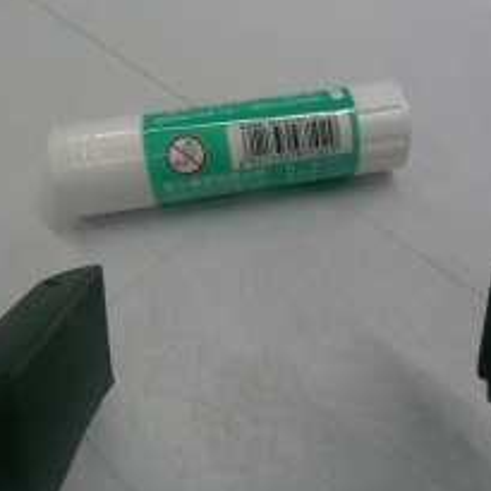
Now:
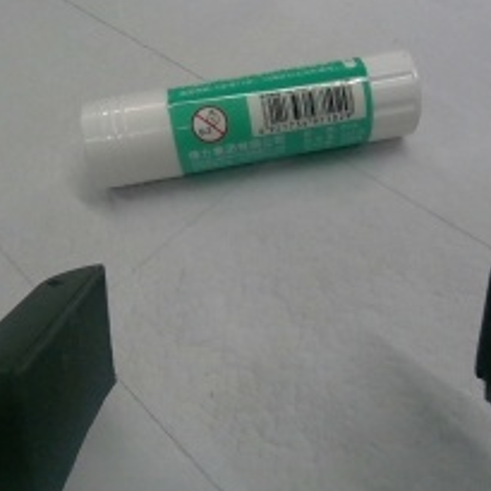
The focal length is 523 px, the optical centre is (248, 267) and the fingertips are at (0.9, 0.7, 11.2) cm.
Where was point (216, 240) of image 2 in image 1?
[191, 277]
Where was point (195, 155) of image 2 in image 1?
[171, 187]
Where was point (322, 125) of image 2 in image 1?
[305, 159]
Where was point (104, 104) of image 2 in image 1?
[73, 129]
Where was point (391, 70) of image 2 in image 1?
[380, 104]
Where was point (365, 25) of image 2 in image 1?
[355, 46]
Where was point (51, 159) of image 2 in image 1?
[19, 181]
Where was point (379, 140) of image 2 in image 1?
[366, 173]
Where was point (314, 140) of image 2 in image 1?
[297, 173]
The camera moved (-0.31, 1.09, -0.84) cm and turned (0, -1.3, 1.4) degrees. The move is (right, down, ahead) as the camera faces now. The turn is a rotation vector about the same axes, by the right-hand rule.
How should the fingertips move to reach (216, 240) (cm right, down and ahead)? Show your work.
Match in image 1: (191, 277)
Lens distortion: small
Corrected for the turn = (191, 277) rotated by (0, 1.3, -1.4) degrees = (203, 278)
Shift in y = 278 - 240 = 38 px
Pixels from centre = 278 - 267 = 11 px
Depth = (focal length * move down - pixels from centre * move ahead) / shift = (523 * 1.09 - 11 * (-0.84)) / 38 = (570.07 - (-9.24)) / 38 = 579.31 / 38 = 15.2 cm
Right of the camera = (x - centre x) * depth / focal length = (216 - 248) * 15.2 / 523 = -0.9 cm
Down from the camera = (y - centre y) * depth / focal length = (240 - 267) * 15.2 / 523 = -0.8 cm
Offset = (right, down, depth) - fingertips = (-0.9, -0.8, 15.2) - (0.9, 0.7, 11.2) = (-1.8, -1.5, 4.0) cm
Between the fingers? no
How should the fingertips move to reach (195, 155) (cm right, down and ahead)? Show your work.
Match in image 1: (171, 187)
Lens distortion: small
Corrected for the turn = (171, 187) rotated by (0, 1.3, -1.4) degrees = (181, 189)
Shift in y = 189 - 155 = 34 px
Pixels from centre = 189 - 267 = -78 px
Depth = (focal length * move down - pixels from centre * move ahead) / shift = (523 * 1.09 - (-78) * (-0.84)) / 34 = (570.07 - 65.52) / 34 = 504.55 / 34 = 14.8 cm
Right of the camera = (x - centre x) * depth / focal length = (195 - 248) * 14.8 / 523 = -1.5 cm
Down from the camera = (y - centre y) * depth / focal length = (155 - 267) * 14.8 / 523 = -3.2 cm
Offset = (right, down, depth) - fingertips = (-1.5, -3.2, 14.8) - (0.9, 0.7, 11.2) = (-2.4, -3.9, 3.6) cm
Between the fingers? no
